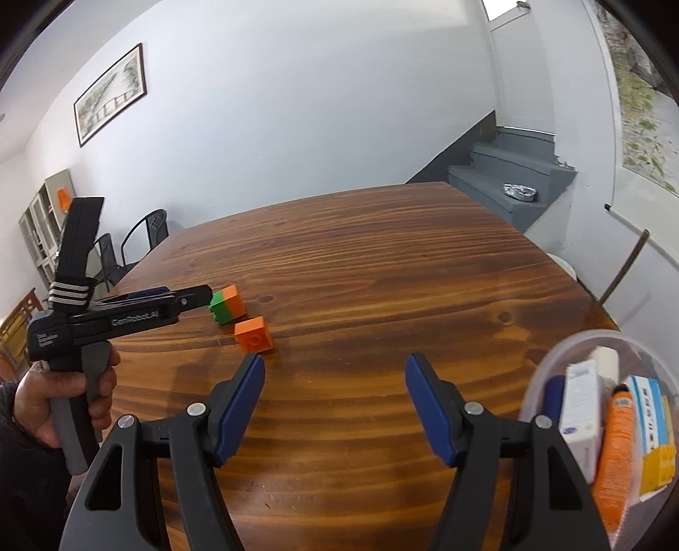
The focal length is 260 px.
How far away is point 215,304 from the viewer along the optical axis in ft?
0.982

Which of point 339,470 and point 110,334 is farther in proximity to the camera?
point 339,470

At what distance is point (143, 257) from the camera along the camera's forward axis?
84.80 inches

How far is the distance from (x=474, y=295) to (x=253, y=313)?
0.273 metres

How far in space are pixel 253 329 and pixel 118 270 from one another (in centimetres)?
278.9

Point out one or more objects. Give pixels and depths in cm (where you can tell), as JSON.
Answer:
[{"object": "clear plastic tub", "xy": [594, 337]}, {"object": "two-colour block", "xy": [229, 310], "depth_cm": 30.9}, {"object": "orange brick", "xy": [255, 335], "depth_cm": 25.3}, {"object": "orange tube", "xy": [613, 458]}]

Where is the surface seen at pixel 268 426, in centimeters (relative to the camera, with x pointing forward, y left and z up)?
(18.9, 5.4, -11.0)

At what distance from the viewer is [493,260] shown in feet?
1.063

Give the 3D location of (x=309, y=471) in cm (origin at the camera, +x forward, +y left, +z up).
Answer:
(15.3, 1.8, -12.7)

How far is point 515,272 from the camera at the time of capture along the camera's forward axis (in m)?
0.293

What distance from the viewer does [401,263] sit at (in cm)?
35.8

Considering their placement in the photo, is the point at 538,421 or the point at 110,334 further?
the point at 110,334

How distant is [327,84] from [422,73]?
0.678 metres

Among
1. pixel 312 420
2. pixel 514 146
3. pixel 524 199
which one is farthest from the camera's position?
pixel 514 146

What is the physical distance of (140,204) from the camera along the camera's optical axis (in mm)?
1886

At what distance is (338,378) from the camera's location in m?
0.221

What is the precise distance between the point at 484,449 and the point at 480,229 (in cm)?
44.7

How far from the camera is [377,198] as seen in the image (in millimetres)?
634
